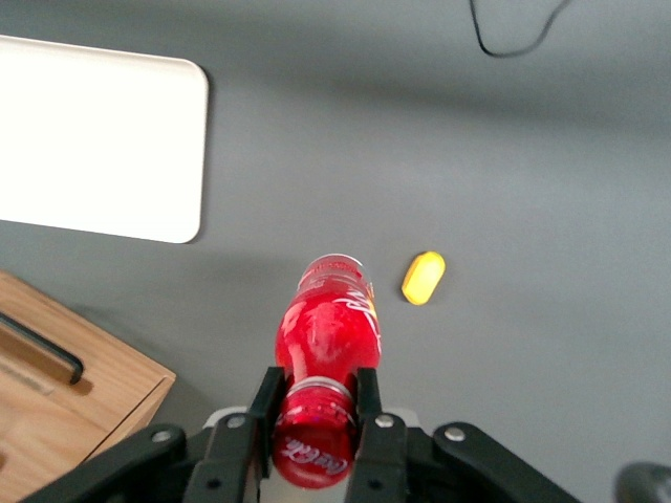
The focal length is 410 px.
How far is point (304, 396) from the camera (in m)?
0.128
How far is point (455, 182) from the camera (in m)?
0.601
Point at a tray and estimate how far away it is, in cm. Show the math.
Position in the image: (94, 137)
Opposite edges: (86, 230), (110, 50)
Size in pixels = √((110 − 86)² + (230 − 50)²) = 182 px
True size ≈ 27.1 cm
Depth = focal length × true size / size in pixels = 410 × 27.1 / 182 = 61.0 cm
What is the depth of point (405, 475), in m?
0.081
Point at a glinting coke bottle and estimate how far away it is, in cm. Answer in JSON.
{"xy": [327, 326], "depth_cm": 17.0}
